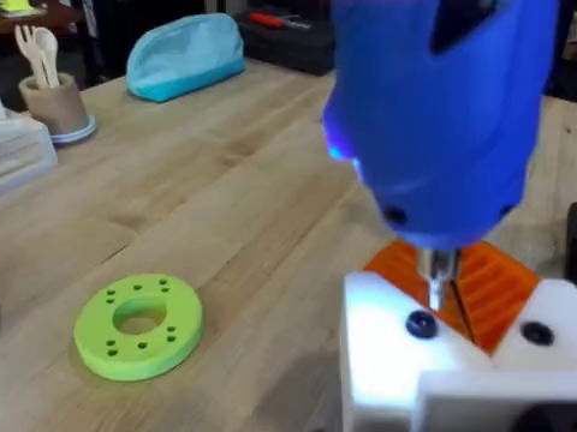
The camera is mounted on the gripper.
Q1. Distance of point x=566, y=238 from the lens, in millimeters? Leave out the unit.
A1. 454

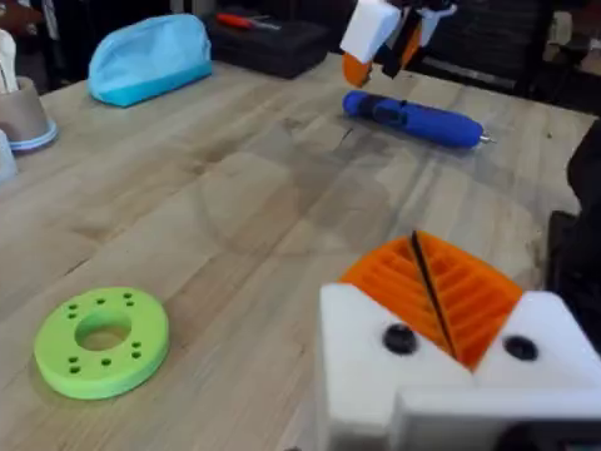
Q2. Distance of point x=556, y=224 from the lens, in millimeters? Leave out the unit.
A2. 496

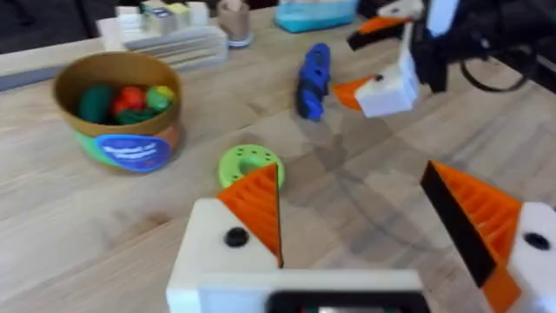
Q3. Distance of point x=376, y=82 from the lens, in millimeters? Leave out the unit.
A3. 341

